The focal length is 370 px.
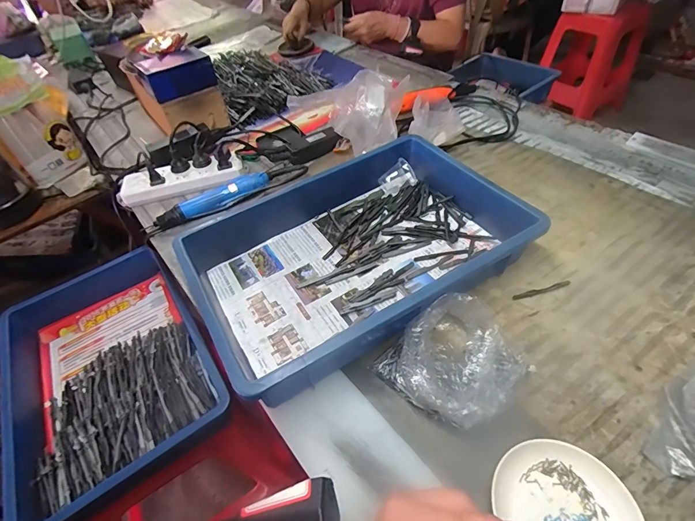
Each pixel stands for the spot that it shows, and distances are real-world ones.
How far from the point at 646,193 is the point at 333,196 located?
0.51m

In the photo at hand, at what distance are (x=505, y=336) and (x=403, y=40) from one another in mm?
961

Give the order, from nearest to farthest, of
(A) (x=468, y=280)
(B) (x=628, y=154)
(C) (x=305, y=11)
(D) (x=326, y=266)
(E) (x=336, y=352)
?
(E) (x=336, y=352), (A) (x=468, y=280), (D) (x=326, y=266), (B) (x=628, y=154), (C) (x=305, y=11)

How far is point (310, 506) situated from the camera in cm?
25.0

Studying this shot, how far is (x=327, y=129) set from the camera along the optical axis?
76.9cm

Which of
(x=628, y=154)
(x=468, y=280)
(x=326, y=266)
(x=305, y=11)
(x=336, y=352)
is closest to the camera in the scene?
(x=336, y=352)

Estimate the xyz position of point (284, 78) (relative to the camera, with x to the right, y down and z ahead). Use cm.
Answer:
(-16.1, -46.3, 93.0)

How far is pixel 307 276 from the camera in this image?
533mm

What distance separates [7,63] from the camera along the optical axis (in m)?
0.82

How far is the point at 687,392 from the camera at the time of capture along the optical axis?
35.8 centimetres

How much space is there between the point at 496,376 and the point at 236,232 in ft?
1.32

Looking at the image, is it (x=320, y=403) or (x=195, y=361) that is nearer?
(x=320, y=403)

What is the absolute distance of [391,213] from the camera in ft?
1.98

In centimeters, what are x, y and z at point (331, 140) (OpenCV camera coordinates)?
(-3.2, -24.3, 73.9)

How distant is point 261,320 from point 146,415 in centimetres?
23.7

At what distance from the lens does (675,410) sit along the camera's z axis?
36.5cm

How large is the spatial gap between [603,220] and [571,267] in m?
0.12

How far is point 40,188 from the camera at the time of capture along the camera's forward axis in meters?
0.95

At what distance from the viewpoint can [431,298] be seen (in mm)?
419

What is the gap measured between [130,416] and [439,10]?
1.24 metres

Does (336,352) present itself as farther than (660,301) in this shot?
No

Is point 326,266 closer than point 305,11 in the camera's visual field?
Yes

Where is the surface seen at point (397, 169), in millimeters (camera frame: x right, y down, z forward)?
(86, -156, 624)
